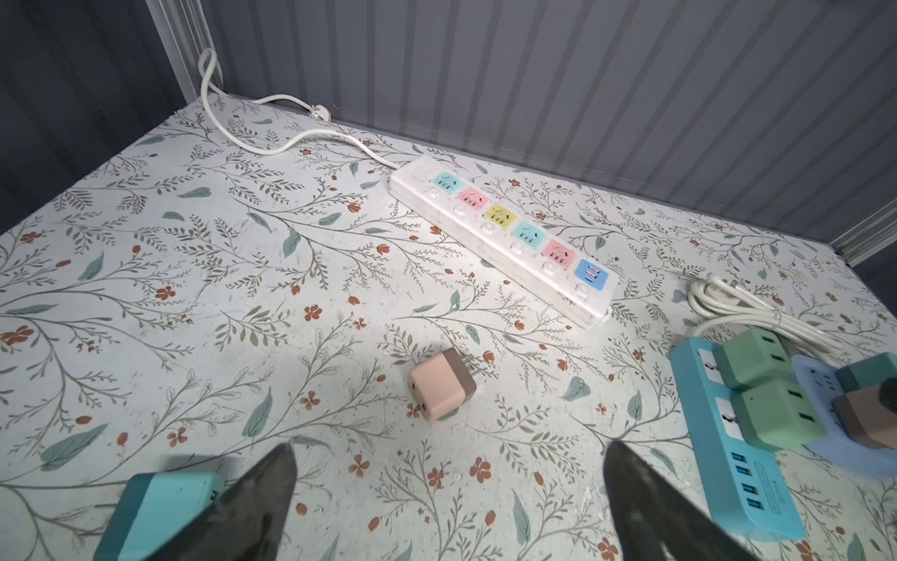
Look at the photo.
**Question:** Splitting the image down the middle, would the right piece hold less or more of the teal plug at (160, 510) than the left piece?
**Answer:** less

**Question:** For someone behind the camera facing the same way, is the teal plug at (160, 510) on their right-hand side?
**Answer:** no

